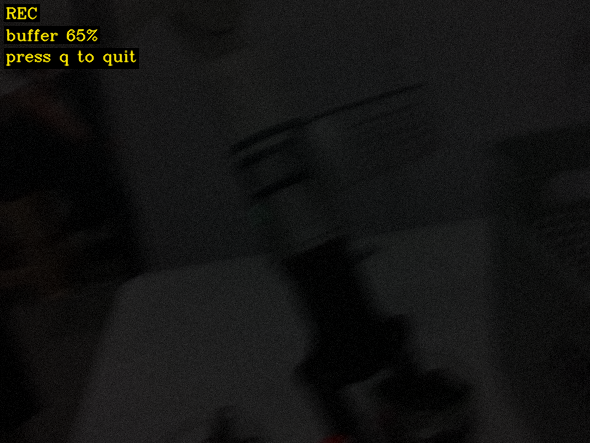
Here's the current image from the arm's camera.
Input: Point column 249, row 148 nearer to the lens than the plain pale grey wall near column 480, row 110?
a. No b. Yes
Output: b
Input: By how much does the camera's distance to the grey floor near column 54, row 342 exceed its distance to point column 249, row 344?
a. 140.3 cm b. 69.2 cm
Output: a
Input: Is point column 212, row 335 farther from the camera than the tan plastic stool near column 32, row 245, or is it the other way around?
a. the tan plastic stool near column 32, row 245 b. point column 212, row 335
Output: a
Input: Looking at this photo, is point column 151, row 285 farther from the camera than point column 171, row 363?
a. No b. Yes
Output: b
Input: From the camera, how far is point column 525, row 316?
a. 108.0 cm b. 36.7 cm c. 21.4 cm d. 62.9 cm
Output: b
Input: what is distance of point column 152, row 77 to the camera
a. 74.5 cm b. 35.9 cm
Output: a
